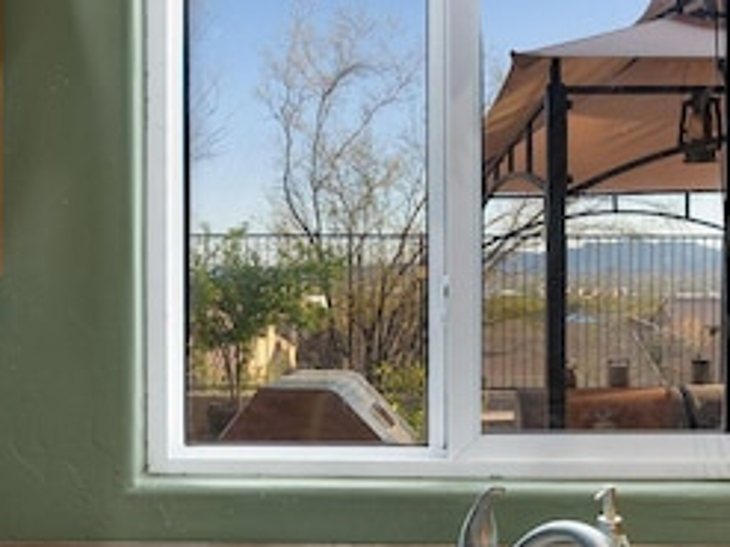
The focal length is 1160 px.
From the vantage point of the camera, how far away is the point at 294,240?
1699 mm

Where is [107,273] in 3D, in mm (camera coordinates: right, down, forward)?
(-345, 0, 1574)

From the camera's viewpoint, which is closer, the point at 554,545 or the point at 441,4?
the point at 554,545

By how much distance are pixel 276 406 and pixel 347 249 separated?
9.8 inches

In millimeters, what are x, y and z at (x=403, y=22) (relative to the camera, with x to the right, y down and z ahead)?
(56, -362, 1682)

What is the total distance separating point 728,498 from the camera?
154cm

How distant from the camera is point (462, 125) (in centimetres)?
164

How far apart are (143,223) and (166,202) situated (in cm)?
5

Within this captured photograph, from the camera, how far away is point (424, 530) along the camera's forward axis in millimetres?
1556

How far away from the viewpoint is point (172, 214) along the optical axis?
1656 mm

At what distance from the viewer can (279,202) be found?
170 cm

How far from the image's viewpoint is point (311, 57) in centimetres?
170

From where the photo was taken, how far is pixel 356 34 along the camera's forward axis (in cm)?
169

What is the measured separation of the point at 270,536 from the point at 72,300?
41 cm

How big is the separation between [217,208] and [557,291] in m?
0.51

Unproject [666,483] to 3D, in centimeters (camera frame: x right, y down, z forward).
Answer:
(41, 28, 156)

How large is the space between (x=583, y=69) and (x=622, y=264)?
29cm

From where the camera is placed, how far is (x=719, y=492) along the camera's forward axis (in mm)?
1542

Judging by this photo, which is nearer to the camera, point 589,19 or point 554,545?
point 554,545

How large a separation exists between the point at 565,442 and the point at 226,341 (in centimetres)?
51

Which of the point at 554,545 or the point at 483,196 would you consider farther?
the point at 483,196
